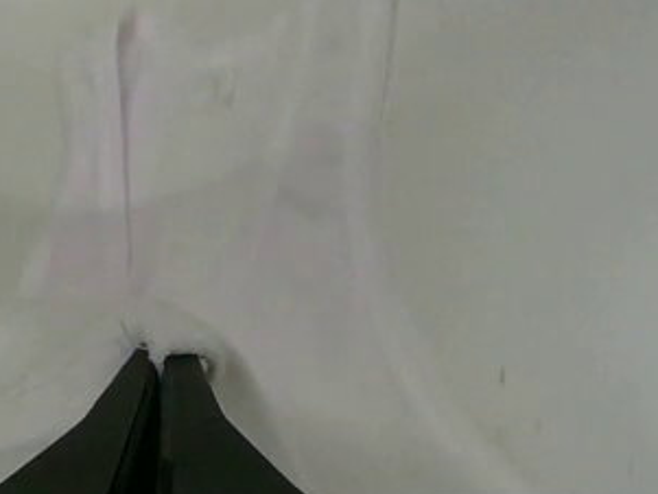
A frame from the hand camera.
> how far away is the spot at pixel (27, 215) from the camera in this shot
Answer in a sentence.
The scene depth at the spot at pixel (27, 215) is 43.5 centimetres.
> what is distance of the spot at pixel (366, 390) to the camera
Answer in a sentence.
The depth of the spot at pixel (366, 390) is 33.9 centimetres.
> What's farther from the viewpoint: the spot at pixel (191, 287) or the spot at pixel (71, 40)? Answer in a sentence.
Given the spot at pixel (191, 287) and the spot at pixel (71, 40), the farther one from the lens is the spot at pixel (71, 40).
> So how far away from us is the spot at pixel (42, 154) in this picture? Answer in a sentence.
The estimated depth of the spot at pixel (42, 154) from the camera is 44.0 centimetres.
> Which one is farther, camera-wise: the spot at pixel (541, 449) or the spot at pixel (73, 219)? Answer in a sentence.
In this photo, of the spot at pixel (541, 449) and the spot at pixel (73, 219), the more distant one is the spot at pixel (73, 219).
> Distance, the spot at pixel (73, 219) to the spot at pixel (42, 154)? Answer in a sentence.
The segment joining the spot at pixel (73, 219) and the spot at pixel (42, 154) has a length of 4.6 centimetres.
